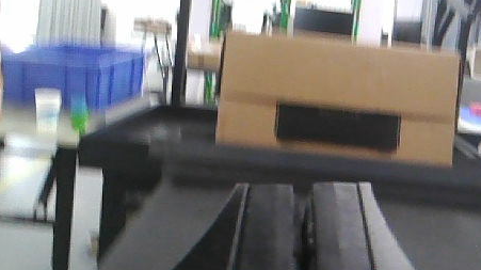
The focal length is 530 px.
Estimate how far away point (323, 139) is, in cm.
98.6
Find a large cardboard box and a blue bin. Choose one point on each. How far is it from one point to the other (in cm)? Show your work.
Large cardboard box: pixel (313, 94), depth ≈ 98.1 cm
Blue bin: pixel (99, 75), depth ≈ 145.9 cm
Gap across the image ≈ 56.9 cm
Depth gap = 145.9 − 98.1 = 47.8 cm
Distance = √(gap across the image² + depth gap²) = √(56.9² + 47.8²) = 74.3 cm
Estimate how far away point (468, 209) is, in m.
0.975
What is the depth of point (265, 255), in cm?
8.3
